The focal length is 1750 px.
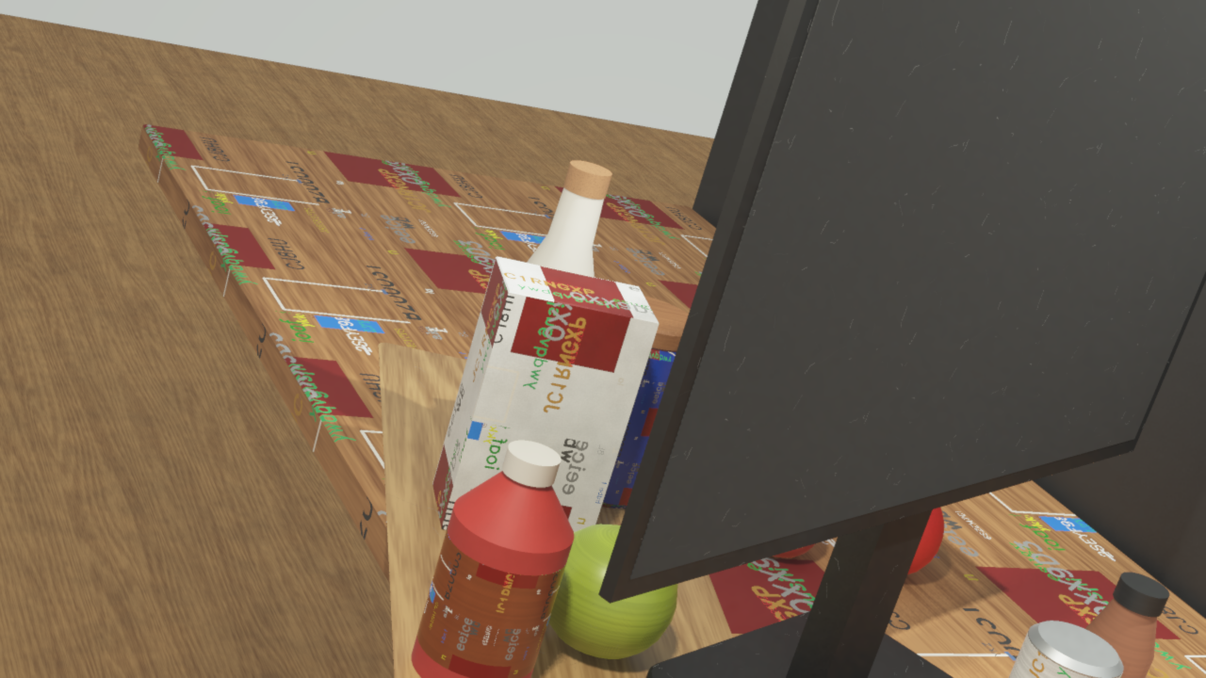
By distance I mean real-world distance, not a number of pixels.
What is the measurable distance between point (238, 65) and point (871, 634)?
4.64 m

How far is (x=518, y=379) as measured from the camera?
3.681 ft

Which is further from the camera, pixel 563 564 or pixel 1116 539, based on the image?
pixel 1116 539

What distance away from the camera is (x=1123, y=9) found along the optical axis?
925 millimetres

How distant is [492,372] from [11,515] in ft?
5.50

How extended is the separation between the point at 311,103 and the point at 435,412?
159.46 inches

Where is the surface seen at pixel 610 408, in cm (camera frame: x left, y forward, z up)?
(-0.5, 114.1, -4.5)

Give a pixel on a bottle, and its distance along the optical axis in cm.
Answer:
[497,573], 94.5 cm

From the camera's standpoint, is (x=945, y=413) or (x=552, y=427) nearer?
(x=945, y=413)

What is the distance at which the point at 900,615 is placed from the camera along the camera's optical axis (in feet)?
4.04

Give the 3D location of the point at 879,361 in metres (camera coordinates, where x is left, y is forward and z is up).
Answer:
(-0.141, 0.896, -0.011)

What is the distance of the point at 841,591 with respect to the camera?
1033mm

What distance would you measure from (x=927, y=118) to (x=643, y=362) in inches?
13.93

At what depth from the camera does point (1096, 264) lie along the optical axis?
1.04 metres

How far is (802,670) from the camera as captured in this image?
1.05m

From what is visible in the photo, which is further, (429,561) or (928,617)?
(928,617)

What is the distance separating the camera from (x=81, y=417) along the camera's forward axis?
292.4cm

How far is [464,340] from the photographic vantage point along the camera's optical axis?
1.49m
